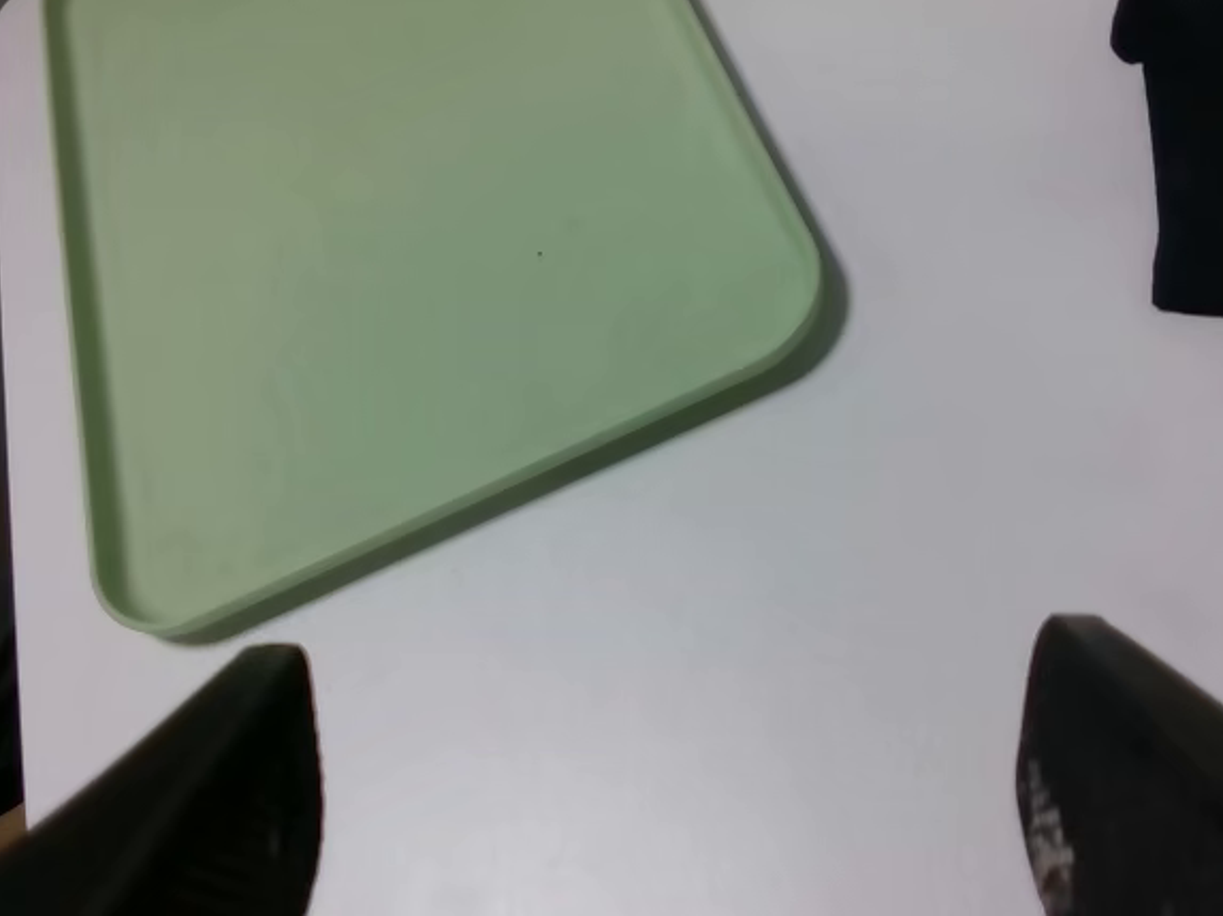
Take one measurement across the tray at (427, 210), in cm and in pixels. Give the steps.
Real span ≈ 26.6 cm
Edges: (71, 321), (699, 19)
Apparent span = sqrt((699 - 71)^2 + (321 - 19)^2) = 697 px
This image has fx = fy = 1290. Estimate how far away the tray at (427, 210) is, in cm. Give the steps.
Distance = focal length * real span / apparent span = 1290 * 26.6 / 697 = 49.2 cm
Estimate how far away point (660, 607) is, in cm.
38.7
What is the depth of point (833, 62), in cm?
46.0
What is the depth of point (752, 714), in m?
0.364
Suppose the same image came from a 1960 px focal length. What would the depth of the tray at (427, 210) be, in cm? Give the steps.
Distance = focal length * real span / apparent span = 1960 * 26.6 / 697 = 74.8 cm
